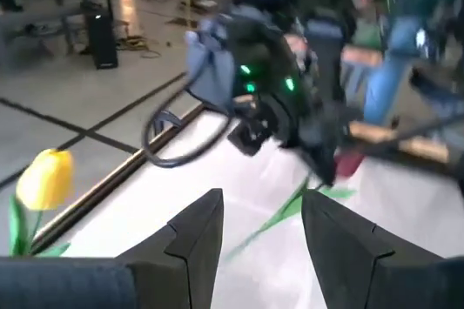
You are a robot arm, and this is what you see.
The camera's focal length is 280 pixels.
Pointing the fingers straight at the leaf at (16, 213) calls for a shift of 7.3 in to the left and 2.4 in down.
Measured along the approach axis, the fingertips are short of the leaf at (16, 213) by 3.6 in.
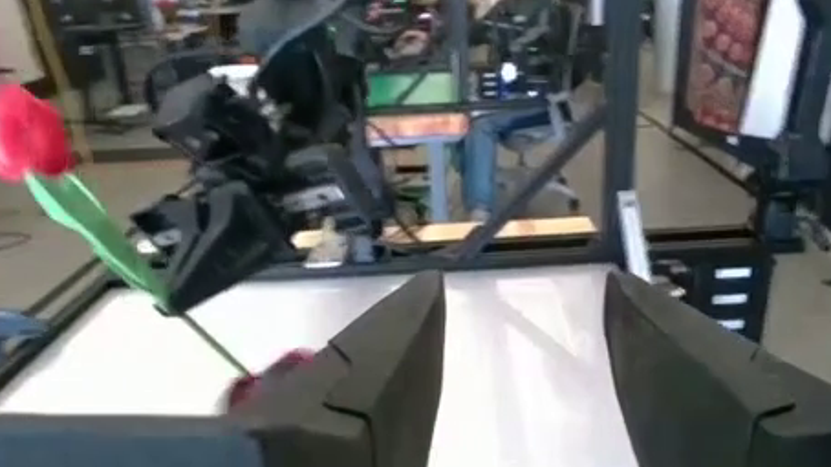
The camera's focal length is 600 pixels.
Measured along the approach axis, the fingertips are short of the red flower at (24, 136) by 6.5 in.
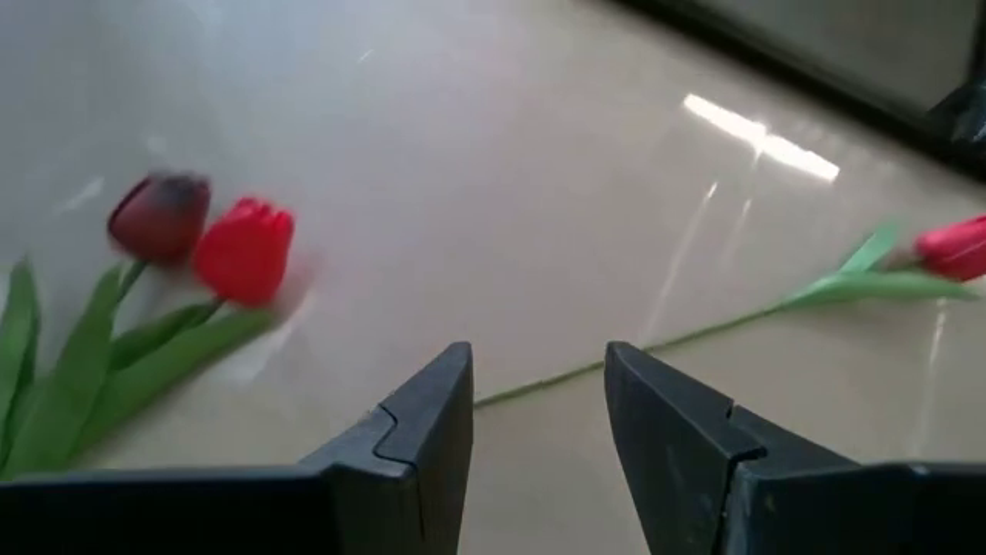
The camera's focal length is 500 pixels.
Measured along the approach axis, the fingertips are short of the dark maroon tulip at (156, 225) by 4.4 in.
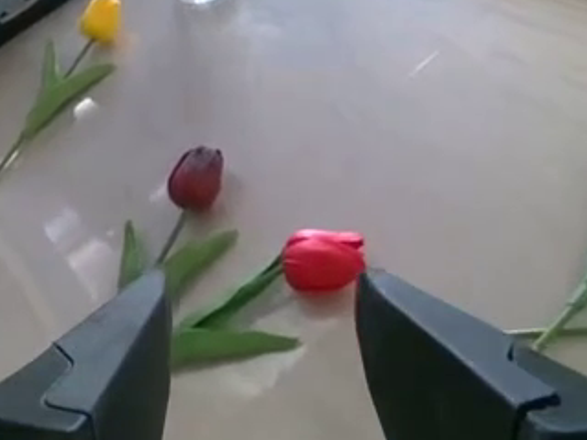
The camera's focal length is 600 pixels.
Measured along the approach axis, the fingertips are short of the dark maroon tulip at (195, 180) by 10.5 in.
